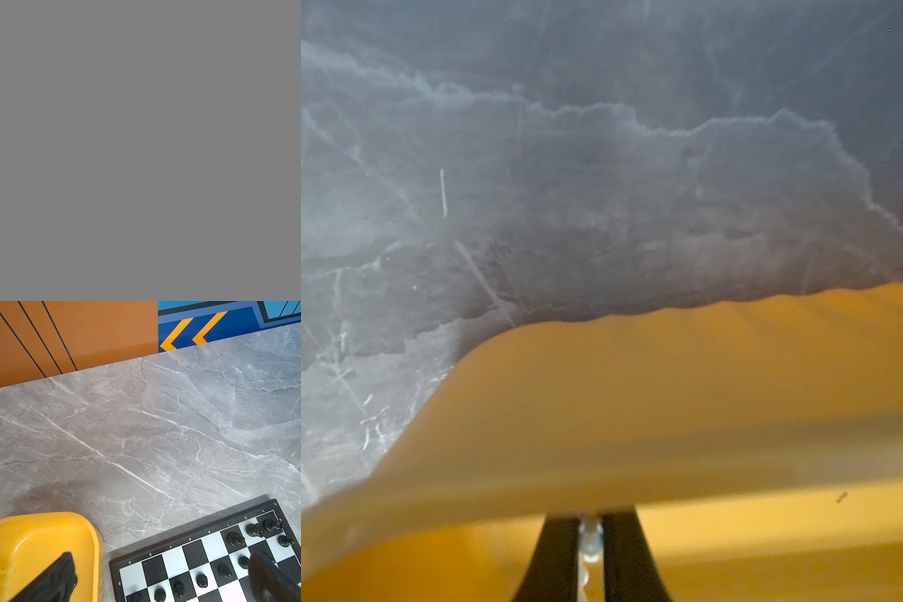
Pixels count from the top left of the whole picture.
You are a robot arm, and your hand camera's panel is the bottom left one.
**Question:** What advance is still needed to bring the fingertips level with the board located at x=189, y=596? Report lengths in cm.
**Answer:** 8.3 centimeters

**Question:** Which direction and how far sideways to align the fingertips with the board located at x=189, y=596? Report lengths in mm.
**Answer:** right: 40 millimeters

